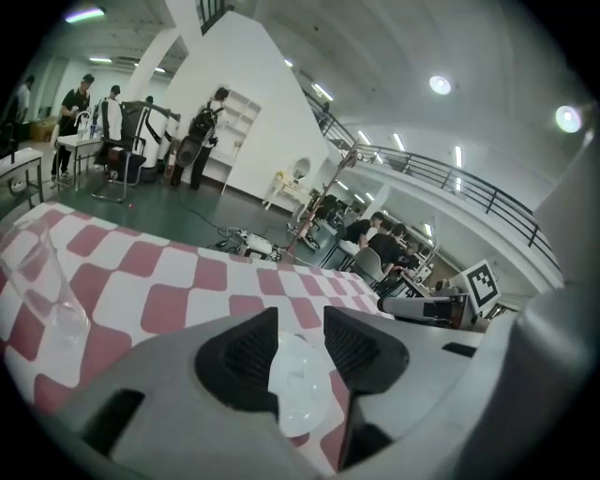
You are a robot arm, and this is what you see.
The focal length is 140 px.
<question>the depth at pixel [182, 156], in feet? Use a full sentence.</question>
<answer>Pixel [182, 156] appears at a camera distance of 4.8 feet.</answer>
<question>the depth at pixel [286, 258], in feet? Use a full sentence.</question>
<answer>Pixel [286, 258] appears at a camera distance of 6.3 feet.</answer>
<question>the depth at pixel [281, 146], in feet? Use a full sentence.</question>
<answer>Pixel [281, 146] appears at a camera distance of 9.6 feet.</answer>
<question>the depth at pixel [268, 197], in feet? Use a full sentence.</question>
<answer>Pixel [268, 197] appears at a camera distance of 11.7 feet.</answer>
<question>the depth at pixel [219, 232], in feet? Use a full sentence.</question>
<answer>Pixel [219, 232] appears at a camera distance of 5.2 feet.</answer>
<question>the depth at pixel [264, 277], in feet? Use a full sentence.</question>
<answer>Pixel [264, 277] appears at a camera distance of 1.1 feet.</answer>
